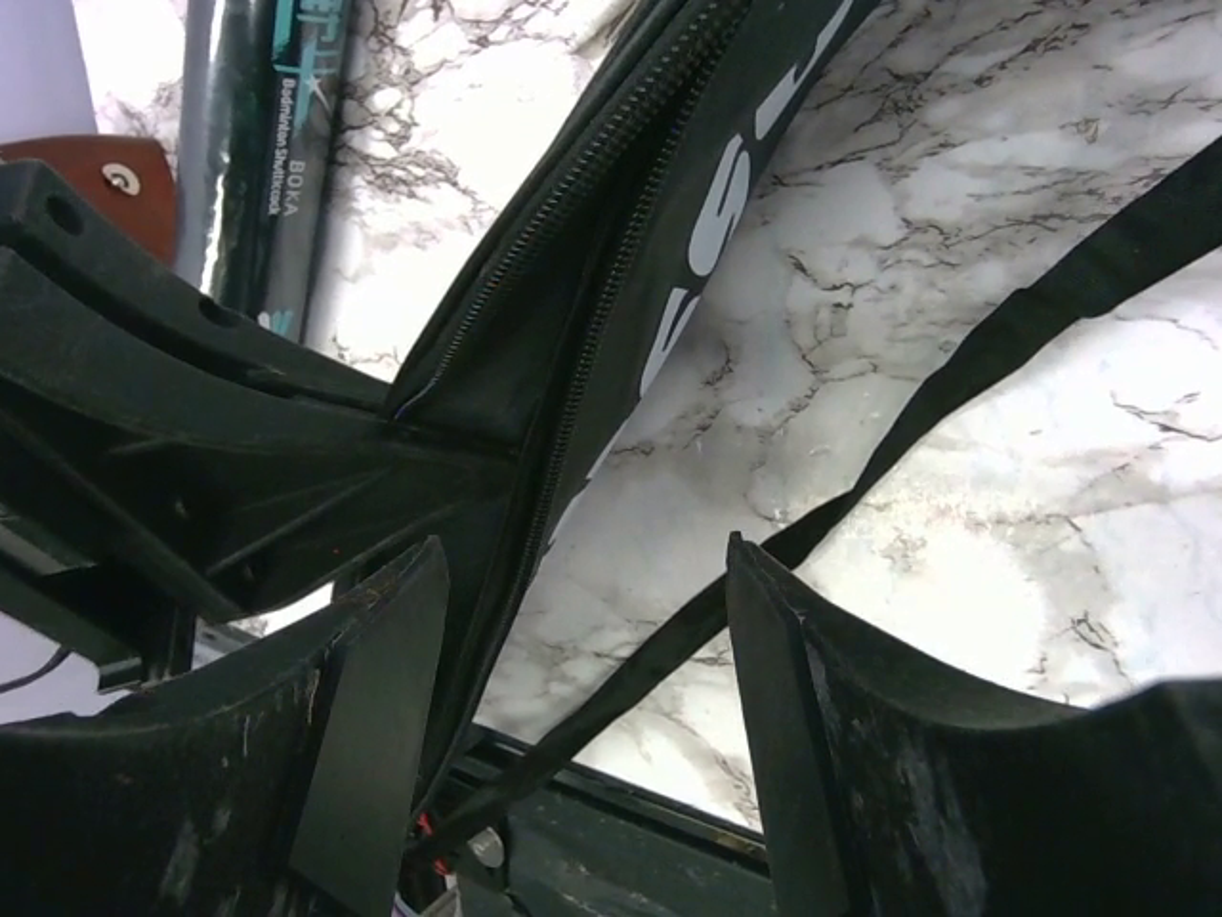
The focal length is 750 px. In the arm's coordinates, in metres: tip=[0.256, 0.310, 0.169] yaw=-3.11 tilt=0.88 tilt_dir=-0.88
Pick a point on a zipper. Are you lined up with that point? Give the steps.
Zipper: at (707, 37)
Going straight down, the gripper lands at: (851, 443)
Gap right in the picture ≈ 0.020 m (measured parallel to the ground, though from here the point appears left of the landing spot)
Gap up in the picture ≈ 0.094 m
Picture right, in the arm's axes = (cos(yaw), sin(yaw)) = (cos(-3.11), sin(-3.11)) = (-1.000, -0.032)
Picture up, in the arm's axes = (-sin(yaw), cos(yaw)) = (0.032, -1.000)
Move = gap right * picture right + gap up * picture up = 0.020 * (-1.000, -0.032) + 0.094 * (0.032, -1.000) = (-0.017, -0.095) m
Goal = tip + move = (0.256, 0.310) + (-0.017, -0.095) = (0.239, 0.215) m
Length of the move = sqrt((-0.017)^2 + (-0.095)^2) = 0.097 m
Lined up (within 0.02 m)? 0.097 >= 0.02, so no
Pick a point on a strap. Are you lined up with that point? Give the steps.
Strap: at (1169, 228)
Going straight down, the gripper lands at: (851, 443)
Gap right in the picture ≈ 0.086 m
Gap up in the picture ≈ 0.069 m
Picture right, in the arm's axes = (cos(yaw), sin(yaw)) = (cos(-3.11), sin(-3.11)) = (-1.000, -0.032)
Picture up, in the arm's axes = (-sin(yaw), cos(yaw)) = (0.032, -1.000)
Move = gap right * picture right + gap up * picture up = 0.086 * (-1.000, -0.032) + 0.069 * (0.032, -1.000) = (-0.084, -0.072) m
Goal = tip + move = (0.256, 0.310) + (-0.084, -0.072) = (0.172, 0.238) m
Length of the move = sqrt((-0.084)^2 + (-0.072)^2) = 0.111 m
Lined up (within 0.02 m)? 0.111 >= 0.02, so no
